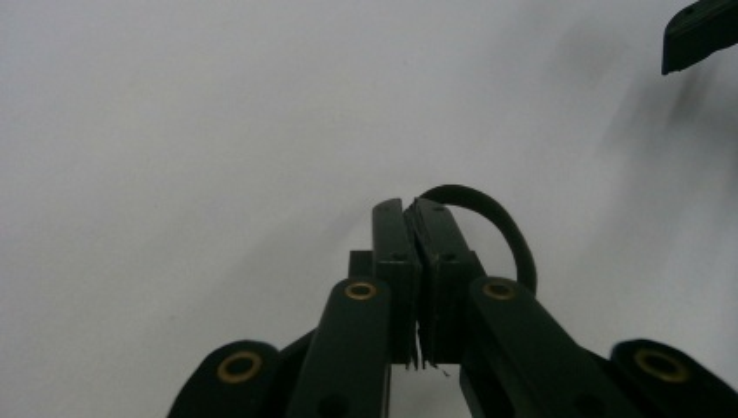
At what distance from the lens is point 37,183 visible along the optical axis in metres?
0.148

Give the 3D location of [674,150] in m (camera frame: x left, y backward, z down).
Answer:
(-0.145, -0.178, -0.028)

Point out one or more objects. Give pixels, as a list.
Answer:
- ring (509, 230)

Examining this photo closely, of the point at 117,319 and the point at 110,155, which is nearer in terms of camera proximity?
the point at 117,319

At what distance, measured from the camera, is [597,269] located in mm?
150

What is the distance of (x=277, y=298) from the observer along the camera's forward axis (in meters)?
0.136

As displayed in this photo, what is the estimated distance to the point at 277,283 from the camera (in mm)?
138

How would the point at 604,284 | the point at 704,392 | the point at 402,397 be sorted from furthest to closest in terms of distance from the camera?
the point at 604,284, the point at 402,397, the point at 704,392

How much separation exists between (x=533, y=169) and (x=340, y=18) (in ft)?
0.419

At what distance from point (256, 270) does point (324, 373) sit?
9.4 centimetres

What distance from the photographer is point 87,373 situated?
0.121 m

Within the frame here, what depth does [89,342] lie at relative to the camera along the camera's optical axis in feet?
0.410

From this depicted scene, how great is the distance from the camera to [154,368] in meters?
0.123

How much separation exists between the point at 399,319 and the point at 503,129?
12.8cm

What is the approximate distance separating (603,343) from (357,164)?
11.6 centimetres

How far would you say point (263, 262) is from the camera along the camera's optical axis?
0.464 feet

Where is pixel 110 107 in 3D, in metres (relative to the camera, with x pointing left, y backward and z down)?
(0.115, -0.167, -0.045)

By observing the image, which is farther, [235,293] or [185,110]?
[185,110]
